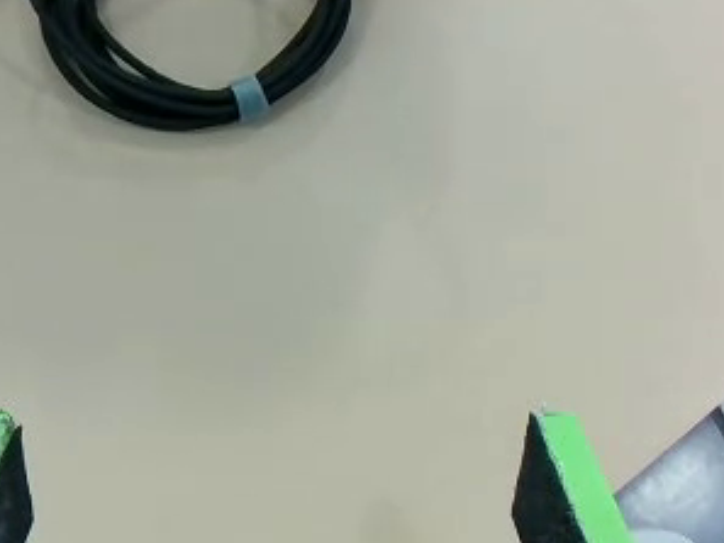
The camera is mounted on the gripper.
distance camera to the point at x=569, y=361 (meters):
0.353
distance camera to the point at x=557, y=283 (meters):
0.360
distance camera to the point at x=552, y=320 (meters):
0.356
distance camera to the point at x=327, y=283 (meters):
0.344
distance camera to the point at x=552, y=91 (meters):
0.381
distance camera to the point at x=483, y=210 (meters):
0.362
